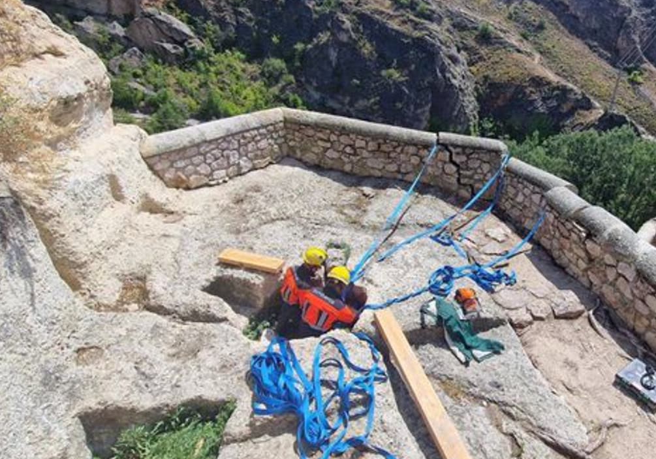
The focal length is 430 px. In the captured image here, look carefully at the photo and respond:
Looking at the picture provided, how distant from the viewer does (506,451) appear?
130 inches

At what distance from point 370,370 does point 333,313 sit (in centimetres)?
74

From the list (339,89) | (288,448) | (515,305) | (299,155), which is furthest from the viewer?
(339,89)

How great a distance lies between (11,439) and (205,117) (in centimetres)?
4336

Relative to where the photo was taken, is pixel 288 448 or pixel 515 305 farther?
pixel 515 305

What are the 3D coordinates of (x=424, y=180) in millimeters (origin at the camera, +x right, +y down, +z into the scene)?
(1598, -810, 7067)

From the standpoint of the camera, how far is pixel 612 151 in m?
10.9

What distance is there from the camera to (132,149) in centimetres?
548

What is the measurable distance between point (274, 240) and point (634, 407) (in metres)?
4.05

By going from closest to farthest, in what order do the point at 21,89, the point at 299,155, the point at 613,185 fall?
the point at 21,89 < the point at 299,155 < the point at 613,185

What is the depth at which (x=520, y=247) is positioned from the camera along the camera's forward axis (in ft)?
18.9

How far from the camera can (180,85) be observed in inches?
1808

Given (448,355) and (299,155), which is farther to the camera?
(299,155)

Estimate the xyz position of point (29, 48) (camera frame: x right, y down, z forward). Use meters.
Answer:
(-2.91, -1.77, 4.36)

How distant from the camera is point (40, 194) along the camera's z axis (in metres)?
3.81

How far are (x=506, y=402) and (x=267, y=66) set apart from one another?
176 ft

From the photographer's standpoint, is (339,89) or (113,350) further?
(339,89)

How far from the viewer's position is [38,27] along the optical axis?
15.1 ft

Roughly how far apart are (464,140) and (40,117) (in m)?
5.48

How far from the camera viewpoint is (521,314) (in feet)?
15.3

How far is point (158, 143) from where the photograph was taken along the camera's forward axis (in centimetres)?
583

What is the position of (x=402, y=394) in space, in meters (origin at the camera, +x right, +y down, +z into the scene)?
(0.64, 1.40, 3.69)

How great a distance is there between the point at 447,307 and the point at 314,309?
1327mm
